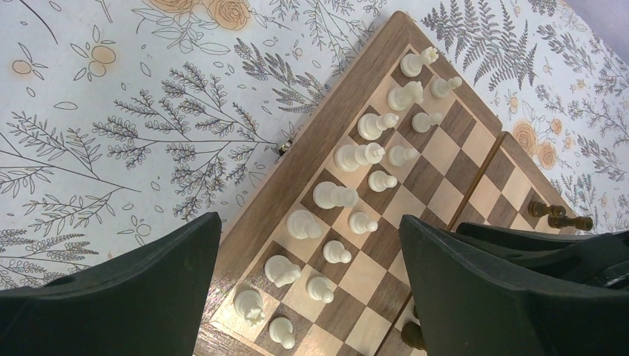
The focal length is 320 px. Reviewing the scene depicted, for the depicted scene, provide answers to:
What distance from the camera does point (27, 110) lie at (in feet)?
0.606

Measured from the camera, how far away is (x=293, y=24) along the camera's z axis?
24.5 cm

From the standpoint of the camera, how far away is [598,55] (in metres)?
0.393

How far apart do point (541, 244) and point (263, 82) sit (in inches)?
8.27

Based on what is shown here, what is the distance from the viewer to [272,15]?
239mm

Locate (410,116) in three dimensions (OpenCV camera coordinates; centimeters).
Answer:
(7.5, -5.2, 25.4)

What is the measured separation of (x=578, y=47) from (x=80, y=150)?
51.4cm

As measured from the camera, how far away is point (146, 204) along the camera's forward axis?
0.680 ft

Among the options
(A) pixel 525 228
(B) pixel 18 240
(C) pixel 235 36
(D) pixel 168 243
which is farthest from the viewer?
(A) pixel 525 228

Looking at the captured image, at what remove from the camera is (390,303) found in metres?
0.246

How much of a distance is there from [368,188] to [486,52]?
207 millimetres

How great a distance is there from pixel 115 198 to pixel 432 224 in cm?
23.3

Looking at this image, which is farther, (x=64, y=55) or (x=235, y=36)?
(x=235, y=36)

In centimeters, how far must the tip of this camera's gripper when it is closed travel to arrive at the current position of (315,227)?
4.3

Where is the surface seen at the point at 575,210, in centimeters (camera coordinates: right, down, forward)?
(30.7, 3.4, 37.4)

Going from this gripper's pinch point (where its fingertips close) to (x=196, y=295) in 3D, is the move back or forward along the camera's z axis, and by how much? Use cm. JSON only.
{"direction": "back", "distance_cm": 3.1}

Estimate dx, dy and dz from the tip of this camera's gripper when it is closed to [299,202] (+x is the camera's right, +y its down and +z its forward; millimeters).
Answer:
(-9, -5, 71)

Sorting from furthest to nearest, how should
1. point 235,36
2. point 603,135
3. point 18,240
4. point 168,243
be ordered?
point 603,135 > point 235,36 > point 18,240 > point 168,243

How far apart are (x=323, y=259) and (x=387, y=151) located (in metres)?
0.095

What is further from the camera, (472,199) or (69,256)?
(472,199)

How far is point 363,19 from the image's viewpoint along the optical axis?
268mm

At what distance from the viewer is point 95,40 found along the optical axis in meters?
0.197

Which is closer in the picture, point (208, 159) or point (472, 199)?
point (208, 159)

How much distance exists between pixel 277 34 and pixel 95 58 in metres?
0.122

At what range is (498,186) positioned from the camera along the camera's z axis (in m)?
0.290

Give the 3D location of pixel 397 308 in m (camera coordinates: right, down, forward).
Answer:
(0.064, 0.099, 0.249)

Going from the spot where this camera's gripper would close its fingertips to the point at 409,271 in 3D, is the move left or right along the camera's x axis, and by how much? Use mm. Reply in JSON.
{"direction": "right", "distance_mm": 42}
